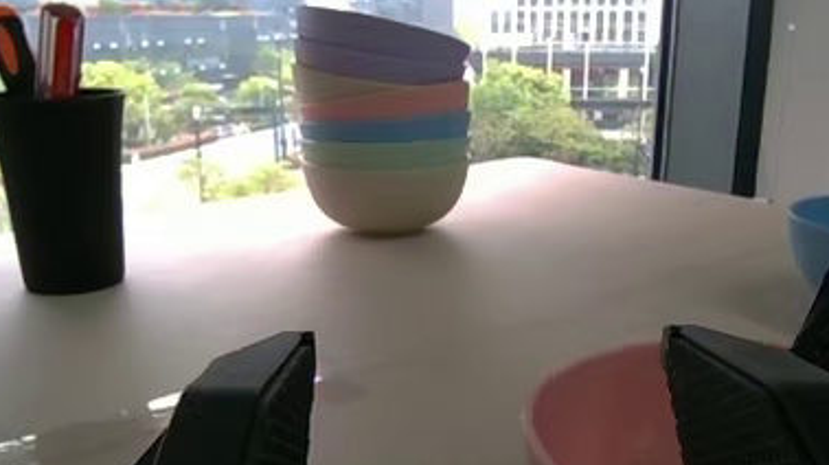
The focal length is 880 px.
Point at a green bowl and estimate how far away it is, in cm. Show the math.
Pixel: (424, 152)
Opposite edges: (303, 155), (466, 153)
Size in pixels = √((466 - 303)² + (155 - 153)²) = 163 px
True size ≈ 11.9 cm
Distance from the camera = focal length × true size / size in pixels = 880 × 11.9 / 163 = 64.2 cm
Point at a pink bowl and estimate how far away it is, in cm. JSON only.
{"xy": [599, 422], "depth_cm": 28.5}
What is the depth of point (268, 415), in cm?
7.8
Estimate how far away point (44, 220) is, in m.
0.516
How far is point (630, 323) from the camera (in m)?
0.483
